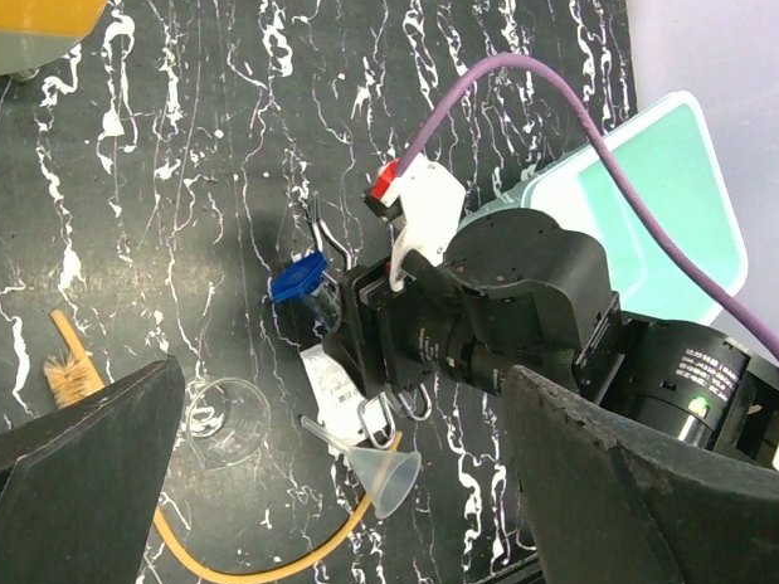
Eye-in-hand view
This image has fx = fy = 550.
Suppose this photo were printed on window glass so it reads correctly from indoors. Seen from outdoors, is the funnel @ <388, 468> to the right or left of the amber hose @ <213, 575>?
Left.

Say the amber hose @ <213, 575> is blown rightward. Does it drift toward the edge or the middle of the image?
The middle.

